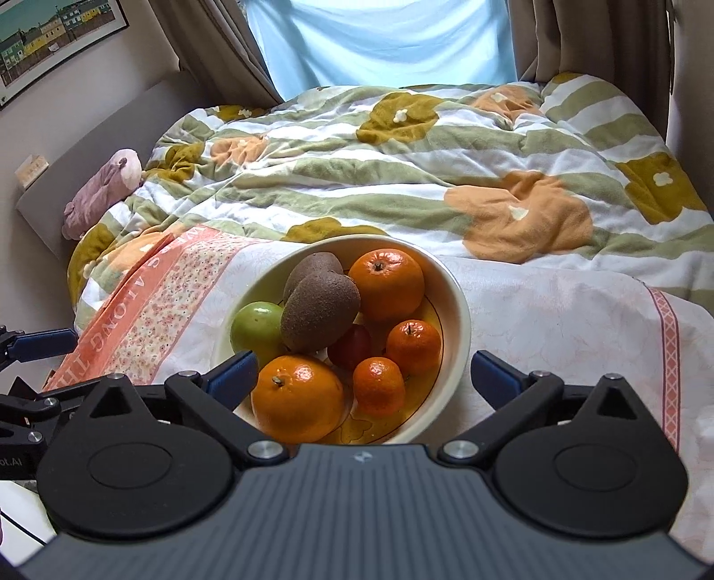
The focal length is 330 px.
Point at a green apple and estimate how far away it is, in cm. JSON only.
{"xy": [256, 323], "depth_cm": 23.2}
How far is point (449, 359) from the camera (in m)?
0.209
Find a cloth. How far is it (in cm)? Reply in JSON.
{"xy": [313, 43], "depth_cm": 127.1}
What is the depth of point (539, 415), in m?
0.070
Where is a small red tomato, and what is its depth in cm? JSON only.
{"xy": [353, 347], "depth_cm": 22.7}
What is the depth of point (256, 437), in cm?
6.2
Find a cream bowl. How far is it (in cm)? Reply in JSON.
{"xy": [445, 295], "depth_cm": 24.1}
